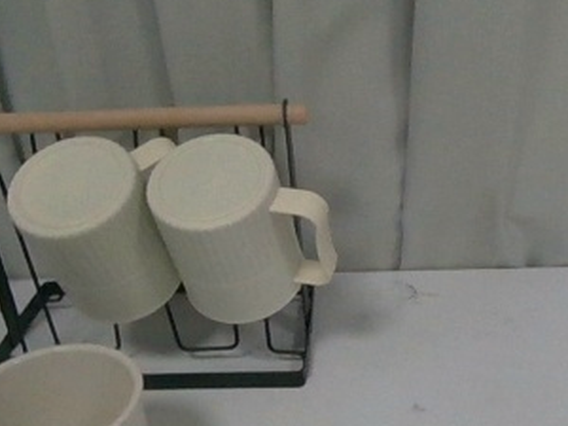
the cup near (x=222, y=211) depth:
42.0cm.
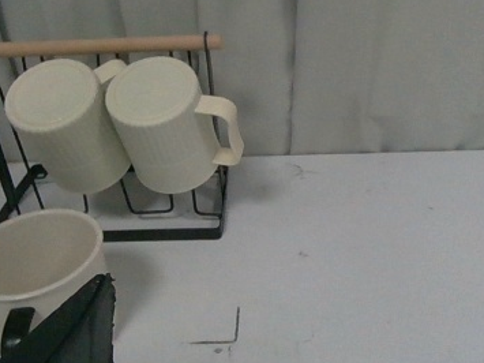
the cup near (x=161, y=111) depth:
41.8cm.
